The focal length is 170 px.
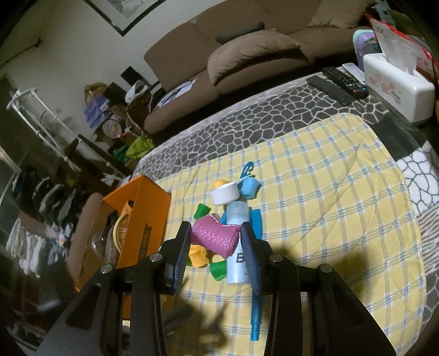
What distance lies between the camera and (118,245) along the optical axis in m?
0.242

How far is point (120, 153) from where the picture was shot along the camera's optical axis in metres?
1.525

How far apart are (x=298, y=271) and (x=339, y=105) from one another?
1.161ft

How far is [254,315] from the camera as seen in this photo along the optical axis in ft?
0.488

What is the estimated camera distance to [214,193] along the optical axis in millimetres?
246

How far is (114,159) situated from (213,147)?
127.7cm

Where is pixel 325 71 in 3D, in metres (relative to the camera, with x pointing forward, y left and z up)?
(0.317, -0.306, 0.305)

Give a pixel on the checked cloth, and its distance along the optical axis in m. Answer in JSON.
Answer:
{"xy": [315, 192], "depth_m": 0.206}

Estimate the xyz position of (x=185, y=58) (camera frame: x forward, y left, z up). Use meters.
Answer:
(1.138, 0.252, 1.042)

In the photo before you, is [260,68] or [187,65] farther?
[187,65]

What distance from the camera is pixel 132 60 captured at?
4.048 ft

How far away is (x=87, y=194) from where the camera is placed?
2.882ft

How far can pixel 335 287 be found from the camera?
4.8cm

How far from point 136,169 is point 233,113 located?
1.432 ft

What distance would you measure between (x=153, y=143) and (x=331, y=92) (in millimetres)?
1308

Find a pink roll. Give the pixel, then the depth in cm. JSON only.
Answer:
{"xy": [217, 240], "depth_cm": 11.1}

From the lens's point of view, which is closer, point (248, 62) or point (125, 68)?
point (248, 62)

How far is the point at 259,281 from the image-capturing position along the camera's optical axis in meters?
0.062

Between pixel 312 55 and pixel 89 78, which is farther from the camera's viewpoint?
pixel 89 78
